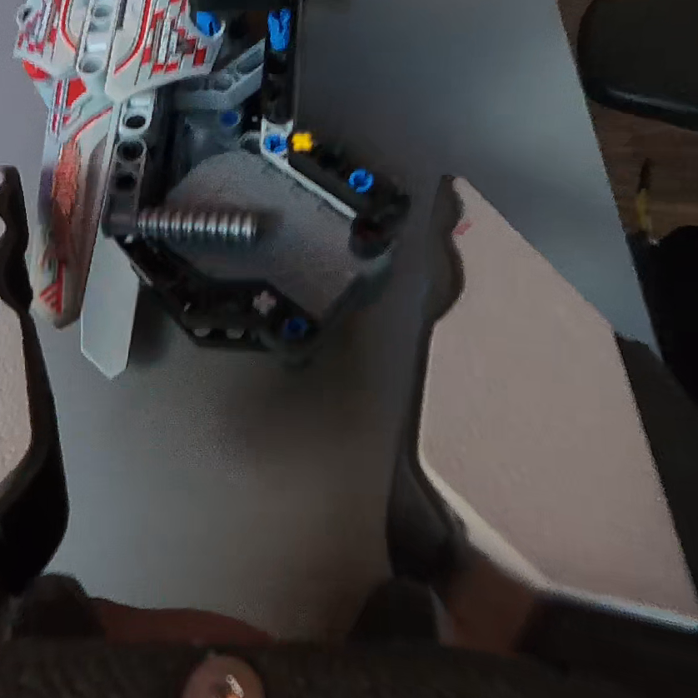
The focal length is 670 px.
(1) Could you estimate how much farther pixel x=164, y=102 is from the camera than pixel x=159, y=695, in mm?
Solution: about 88 millimetres
(2) From where this photo was taken, how far away is pixel x=17, y=646, in mm?
Solution: about 54 millimetres
(3) Check whether the distance from the camera to pixel x=112, y=127 is below 70 millimetres. (Y/N)
Solution: N
(4) dist pixel x=164, y=102 to pixel x=112, y=127, in mm?
Solution: about 14 millimetres
(5) How far off is pixel x=294, y=496 from whoever took this picture, in mm?
Solution: about 176 millimetres
(6) Which of pixel x=292, y=415 and pixel x=246, y=187 is at the greater distance from the camera?
Solution: pixel x=292, y=415
